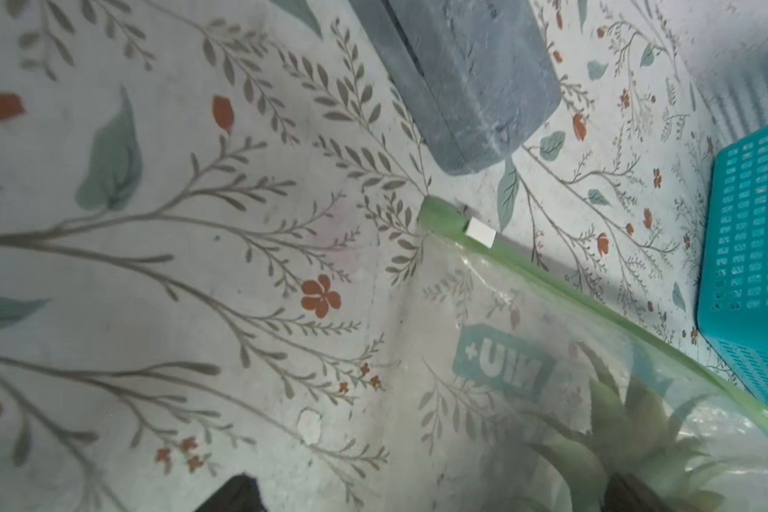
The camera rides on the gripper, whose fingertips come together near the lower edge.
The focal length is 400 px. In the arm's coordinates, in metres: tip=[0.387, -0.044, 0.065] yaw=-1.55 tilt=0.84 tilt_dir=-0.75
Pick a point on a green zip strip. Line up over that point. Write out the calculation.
Green zip strip: at (578, 298)
Going straight down, the gripper lands at: (341, 435)
Offset right in the picture ≈ 0.117 m
Offset up in the picture ≈ 0.047 m
Picture right, in the arm's axes = (cos(yaw), sin(yaw)) = (cos(-1.55), sin(-1.55)) = (0.021, -1.000)
Picture up, in the arm's axes = (-sin(yaw), cos(yaw)) = (1.000, 0.021)
Move = offset right × picture right + offset up × picture up = 0.117 × (0.021, -1.000) + 0.047 × (1.000, 0.021) = (0.049, -0.116) m
Goal = tip + move = (0.387, -0.044) + (0.049, -0.116) = (0.436, -0.160) m
Distance to move = √(0.049² + (-0.116)²) = 0.126 m
Already lined up (within 0.02 m)? 0.126 ≥ 0.02, so no
